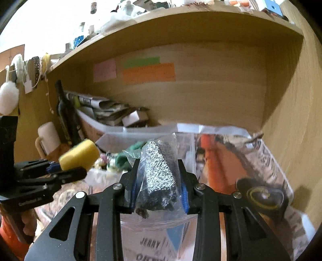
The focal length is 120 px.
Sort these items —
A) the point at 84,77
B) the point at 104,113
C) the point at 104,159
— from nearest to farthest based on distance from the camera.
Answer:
the point at 104,159
the point at 104,113
the point at 84,77

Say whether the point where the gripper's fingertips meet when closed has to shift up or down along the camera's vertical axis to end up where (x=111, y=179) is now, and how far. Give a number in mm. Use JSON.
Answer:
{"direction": "down", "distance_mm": 52}

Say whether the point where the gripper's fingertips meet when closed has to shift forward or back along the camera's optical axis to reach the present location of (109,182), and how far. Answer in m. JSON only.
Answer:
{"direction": "forward", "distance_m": 0.094}

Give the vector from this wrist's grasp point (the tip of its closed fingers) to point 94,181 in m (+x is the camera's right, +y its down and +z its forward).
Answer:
(-0.144, 0.074, 0.111)

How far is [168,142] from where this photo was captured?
4.27 inches

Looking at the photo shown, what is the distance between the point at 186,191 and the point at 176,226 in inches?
6.22

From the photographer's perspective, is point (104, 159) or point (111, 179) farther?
point (104, 159)

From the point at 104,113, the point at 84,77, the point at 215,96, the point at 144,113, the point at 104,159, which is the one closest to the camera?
the point at 104,159

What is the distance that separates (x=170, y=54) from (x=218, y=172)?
0.376 m

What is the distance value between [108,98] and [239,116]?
0.529 metres

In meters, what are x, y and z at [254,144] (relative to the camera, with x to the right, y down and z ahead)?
(0.340, 0.041, 0.341)

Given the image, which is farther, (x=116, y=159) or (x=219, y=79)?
(x=219, y=79)

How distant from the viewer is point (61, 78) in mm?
385

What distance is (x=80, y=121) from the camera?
0.397 m

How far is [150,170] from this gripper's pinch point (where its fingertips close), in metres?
0.046

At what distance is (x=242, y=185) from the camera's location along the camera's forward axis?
0.704 feet

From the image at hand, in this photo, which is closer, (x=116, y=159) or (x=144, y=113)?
(x=116, y=159)

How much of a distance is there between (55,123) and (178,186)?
0.549 metres

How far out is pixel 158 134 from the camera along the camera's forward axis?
1.084 feet

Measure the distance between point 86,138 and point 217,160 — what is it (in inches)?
17.98

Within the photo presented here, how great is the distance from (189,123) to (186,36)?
0.955 ft

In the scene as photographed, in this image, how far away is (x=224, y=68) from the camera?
0.301m

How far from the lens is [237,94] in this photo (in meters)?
0.321

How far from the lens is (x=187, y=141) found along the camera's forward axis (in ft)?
1.063

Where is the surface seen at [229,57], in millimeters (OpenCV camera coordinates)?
(213, -227, 278)

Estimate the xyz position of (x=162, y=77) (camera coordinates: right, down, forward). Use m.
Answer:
(0.013, -0.190, 0.392)

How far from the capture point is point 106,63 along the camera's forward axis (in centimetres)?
43.2
